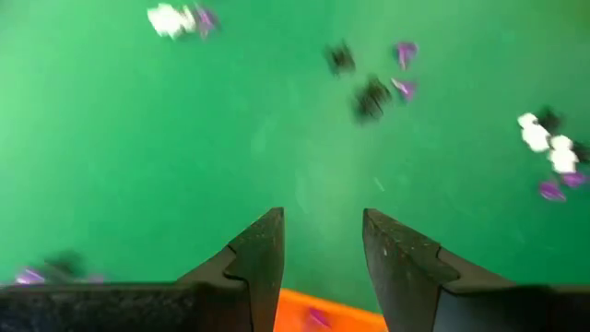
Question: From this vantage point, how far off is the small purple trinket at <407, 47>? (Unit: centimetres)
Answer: 29.7 cm

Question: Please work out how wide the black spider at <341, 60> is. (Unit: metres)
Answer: 0.024 m

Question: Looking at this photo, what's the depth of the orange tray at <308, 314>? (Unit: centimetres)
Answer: 24.3 cm

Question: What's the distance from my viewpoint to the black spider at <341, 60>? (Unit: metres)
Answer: 0.287 m

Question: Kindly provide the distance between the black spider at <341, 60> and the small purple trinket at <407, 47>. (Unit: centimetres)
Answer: 7.0 cm

